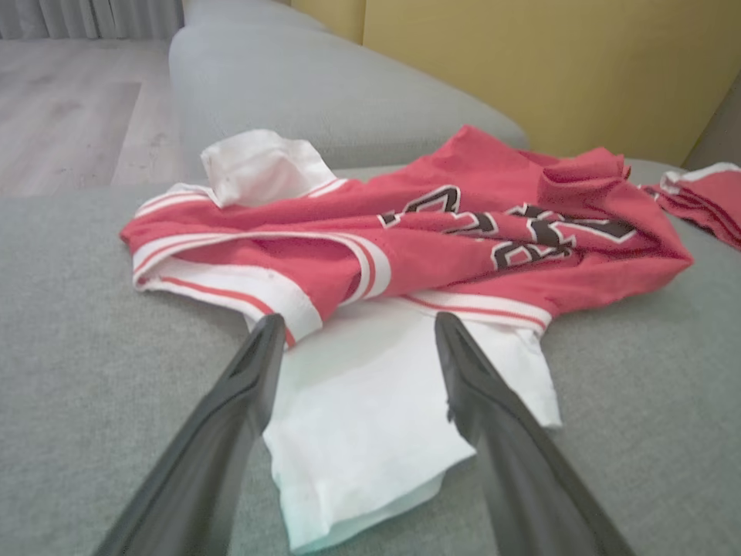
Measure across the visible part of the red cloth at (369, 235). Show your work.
Real size ≈ 31.1 cm
Edges: (131, 251), (665, 217)
Size in the image = √((665 − 131)² + (251 − 217)²) = 535 px
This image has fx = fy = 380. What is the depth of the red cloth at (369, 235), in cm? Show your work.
Depth = focal length × real size ÷ size in the image = 380 × 31.1 ÷ 535 = 22.1 cm
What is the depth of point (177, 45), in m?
1.039
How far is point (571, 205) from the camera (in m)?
0.258
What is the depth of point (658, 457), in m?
0.155
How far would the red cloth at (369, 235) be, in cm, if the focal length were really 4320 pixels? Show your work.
Depth = focal length × real size ÷ size in the image = 4320 × 31.1 ÷ 535 = 251.1 cm
